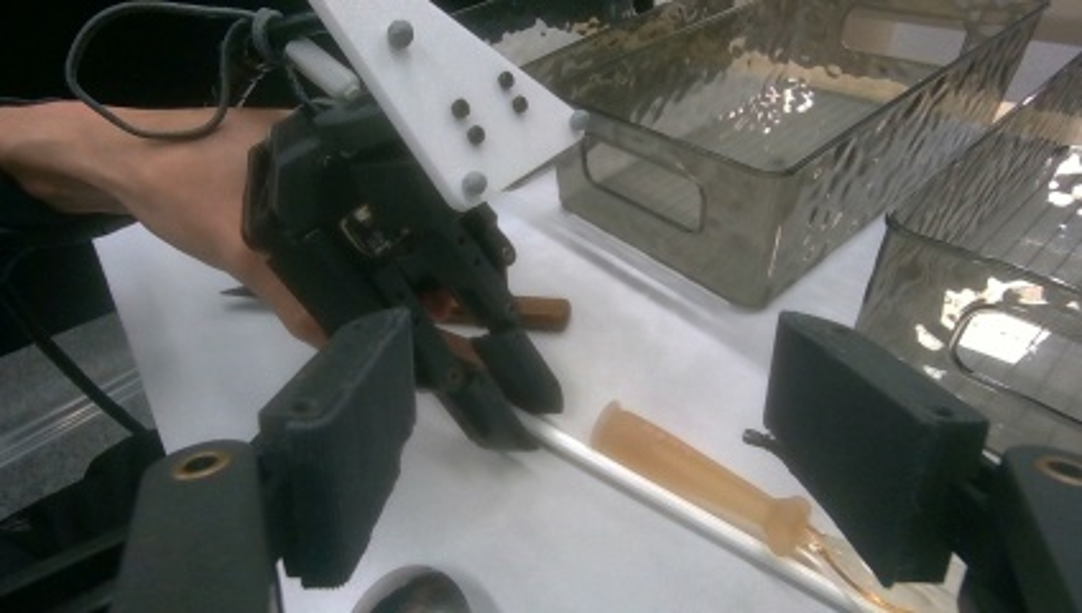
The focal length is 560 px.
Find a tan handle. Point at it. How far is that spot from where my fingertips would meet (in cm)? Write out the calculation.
Where the fingertips would meet: at (584, 339), depth ~ 11.2 cm
Tan handle: at (629, 440), depth ~ 21.2 cm
Ahead = object depth - fingertip depth = 21.2 - 11.2 = 10.0 cm
Right of the fingertips ~ 2.5 cm
Down from the fingertips ~ 4.4 cm
Distance = sqrt(ahead**2 + right**2 + down**2) = sqrt(10.0**2 + 2.5**2 + 4.4**2) = 11.2 cm
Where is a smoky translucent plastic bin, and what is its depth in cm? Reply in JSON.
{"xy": [970, 310], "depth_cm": 17.9}
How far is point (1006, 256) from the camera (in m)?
0.276
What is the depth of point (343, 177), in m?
0.160
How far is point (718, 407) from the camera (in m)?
0.233
